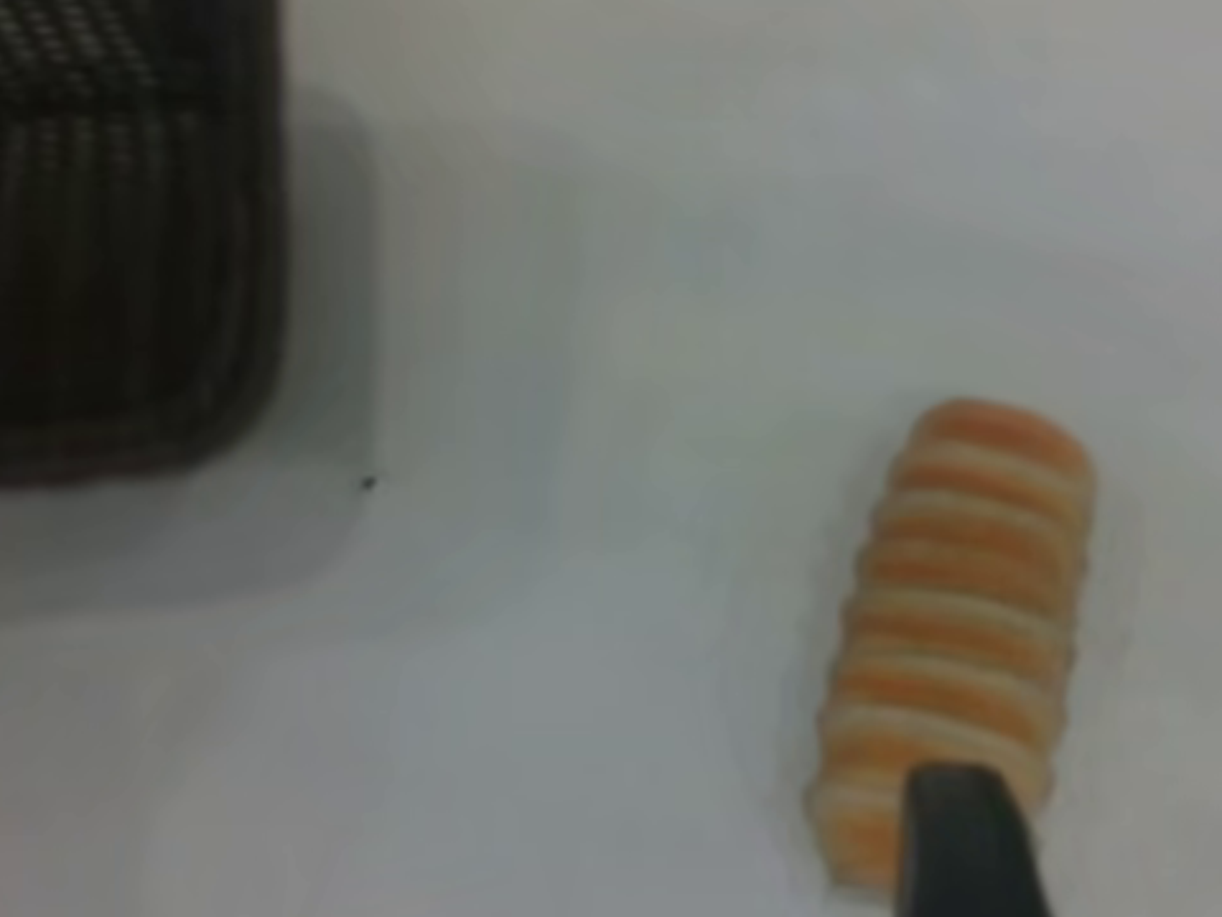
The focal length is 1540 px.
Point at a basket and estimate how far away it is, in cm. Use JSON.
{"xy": [72, 164], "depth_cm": 52.3}
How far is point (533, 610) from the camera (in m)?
0.460
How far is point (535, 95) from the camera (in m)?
0.552
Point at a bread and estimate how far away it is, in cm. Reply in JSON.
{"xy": [961, 615], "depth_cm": 40.8}
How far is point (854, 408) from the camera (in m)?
0.486
